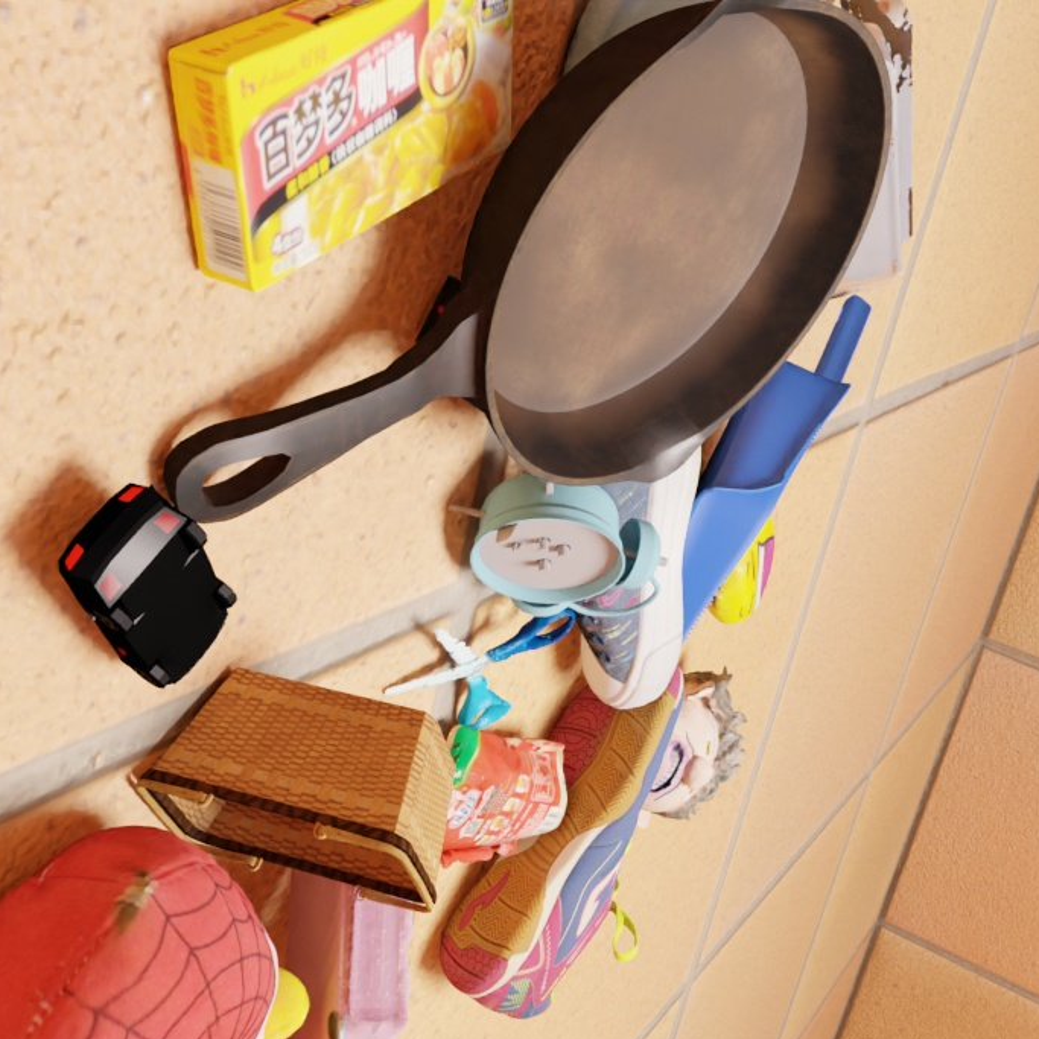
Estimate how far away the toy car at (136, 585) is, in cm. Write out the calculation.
Endpoints: (88, 520), (212, 644)
True span ~ 5.9 cm
Span in pixels = sqrt((212 - 88)**2 + (644 - 520)**2) = 175 px
Focal length ~ 1400 px
Depth = focal length * true span / span in pixels = 1400 * 5.9 / 175 = 47.2 cm
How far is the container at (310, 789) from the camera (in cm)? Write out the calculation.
Endpoints: (133, 774), (440, 855)
True span ~ 12.4 cm
Span in pixels = sqrt((440 - 133)**2 + (855 - 774)**2) = 318 px
Depth = focal length * true span / span in pixels = 1400 * 12.4 / 318 = 54.6 cm
